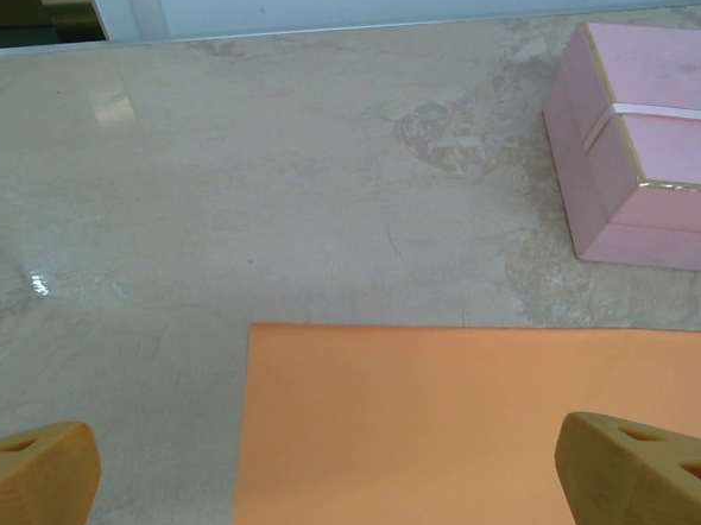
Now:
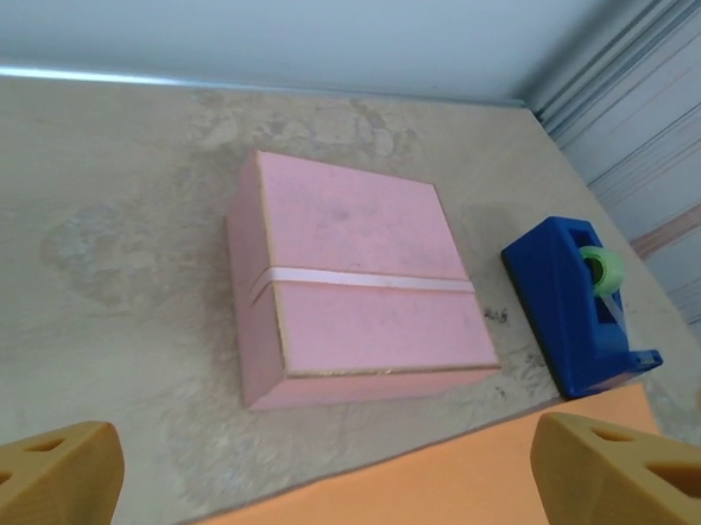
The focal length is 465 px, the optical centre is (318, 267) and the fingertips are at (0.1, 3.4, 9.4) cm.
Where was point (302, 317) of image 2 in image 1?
[652, 141]
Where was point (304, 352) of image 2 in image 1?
[658, 169]
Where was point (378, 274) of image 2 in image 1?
out of view
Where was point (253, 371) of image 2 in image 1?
[588, 212]
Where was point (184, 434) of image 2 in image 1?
[519, 268]
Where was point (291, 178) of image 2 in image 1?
[625, 41]
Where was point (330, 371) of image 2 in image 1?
[692, 184]
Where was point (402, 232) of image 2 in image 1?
out of view
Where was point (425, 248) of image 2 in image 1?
out of view
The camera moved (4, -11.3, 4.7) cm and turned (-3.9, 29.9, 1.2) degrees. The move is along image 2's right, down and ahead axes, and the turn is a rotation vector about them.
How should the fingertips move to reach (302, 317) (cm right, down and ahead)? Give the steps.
Match in image 1: (652, 141)
Lens distortion: small
With the camera's turn undone = (652, 141) rotated by (3.9, -29.9, -1.2) degrees = (366, 129)
Shift in y = 129 − 317 = -188 px
Pixels from centre = 129 − 267 = -138 px
Depth = (focal length × move down − pixels from centre × move ahead) / shift = (465 × (-11.3) − (-138) × 4.7) / (-188) = (-5254.5 − (-648.6)) / (-188) = -4605.9 / (-188) = 24.5 cm
Right of the camera = (x − centre x) × depth / focal length = (302 − 318) × 24.5 / 465 = -0.8 cm
Down from the camera = (y − centre y) × depth / focal length = (317 − 267) × 24.5 / 465 = 2.6 cm
Offset = (right, down, depth) − fingertips = (-0.8, 2.6, 24.5) − (0.1, 3.4, 9.4) = (-0.9, -0.8, 15.1) cm
Between the fingers? no
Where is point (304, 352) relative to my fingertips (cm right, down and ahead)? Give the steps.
Match in image 1: (658, 169)
Lens distortion: small
With the camera's turn undone = (658, 169) rotated by (3.9, -29.9, -1.2) degrees = (370, 153)
Shift in y = 153 − 352 = -199 px
Pixels from centre = 153 − 267 = -114 px
Depth = (focal length × move down − pixels from centre × move ahead) / shift = (465 × (-11.3) − (-114) × 4.7) / (-199) = (-5254.5 − (-535.8)) / (-199) = -4718.7 / (-199) = 23.7 cm
Right of the camera = (x − centre x) × depth / focal length = (304 − 318) × 23.7 / 465 = -0.7 cm
Down from the camera = (y − centre y) × depth / focal length = (352 − 267) × 23.7 / 465 = 4.3 cm
Offset = (right, down, depth) − fingertips = (-0.7, 4.3, 23.7) − (0.1, 3.4, 9.4) = (-0.8, 0.9, 14.3) cm
Between the fingers? no
